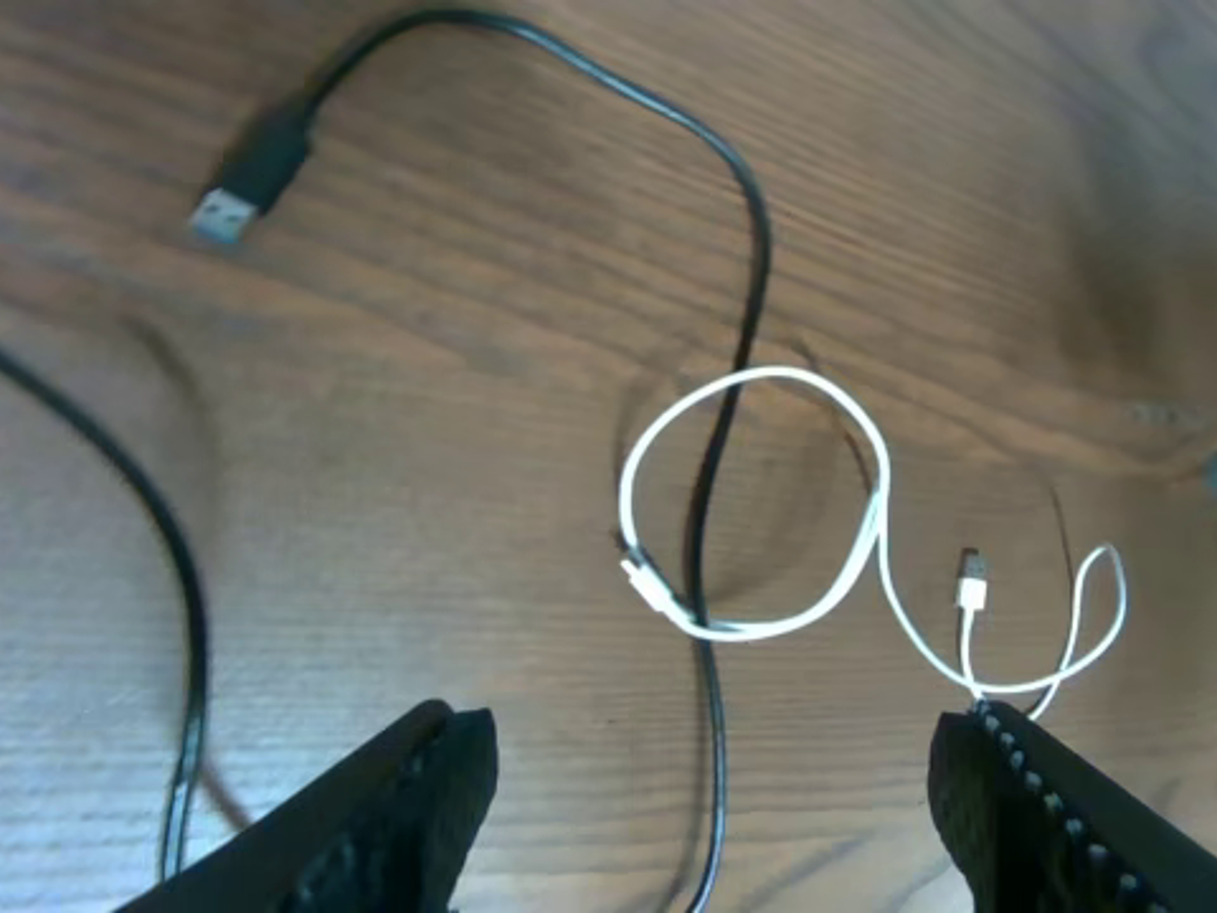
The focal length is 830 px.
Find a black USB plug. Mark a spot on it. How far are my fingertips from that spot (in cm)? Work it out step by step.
Where the fingertips would meet: at (707, 749), depth ≈ 9.5 cm
Black USB plug: at (267, 153), depth ≈ 24.1 cm
Forward = object depth - fingertip depth = 24.1 - 9.5 = 14.6 cm
Right of the fingertips ≈ -13.1 cm
Down from the fingertips ≈ -12.3 cm
Distance = √(forward² + right² + down²) = √(14.6² + (-13.1)² + (-12.3)²) = 23.2 cm
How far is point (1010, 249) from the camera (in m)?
0.426
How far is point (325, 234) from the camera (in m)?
0.252
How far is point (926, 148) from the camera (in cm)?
39.3
